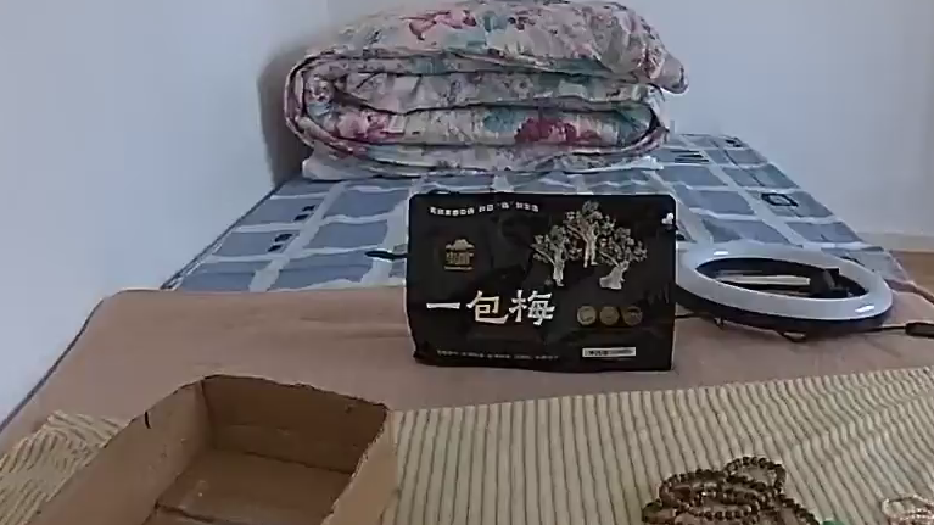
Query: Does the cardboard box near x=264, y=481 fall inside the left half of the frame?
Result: yes
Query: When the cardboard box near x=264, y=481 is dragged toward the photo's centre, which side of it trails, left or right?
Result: left
